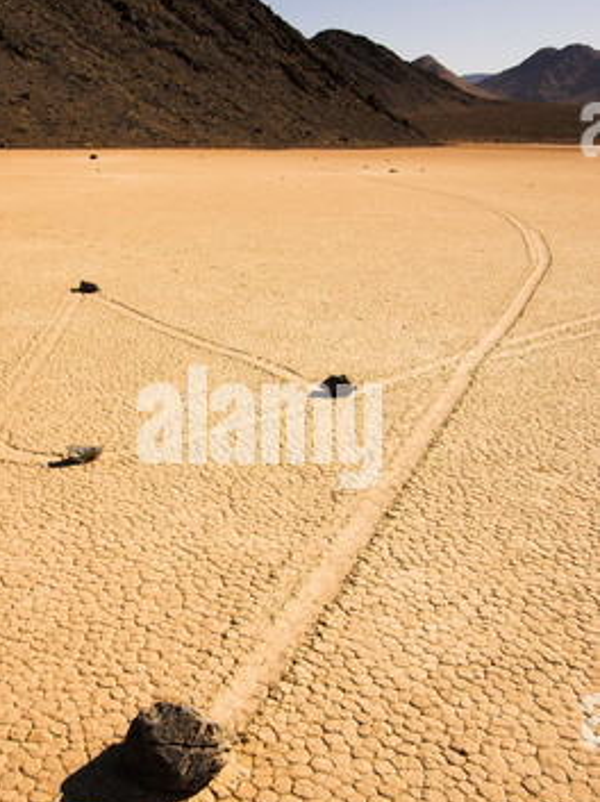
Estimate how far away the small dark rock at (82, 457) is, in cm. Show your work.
Endpoints: (67, 455), (101, 454)
Physical span ≈ 24.4 cm
Apparent span = √((101 - 67)² + (455 - 454)²) = 34 px
Focal length ≈ 760 px
Distance from the camera = focal length × physical span / apparent span = 760 × 24.4 / 34 = 545.4 cm
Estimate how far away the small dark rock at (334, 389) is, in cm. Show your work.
Endpoints: (310, 391), (353, 390)
Physical span ≈ 37.3 cm
Apparent span = √((353 - 310)² + (391 - 390)²) = 43 px
Distance from the camera = focal length × physical span / apparent span = 760 × 37.3 / 43 = 659.3 cm
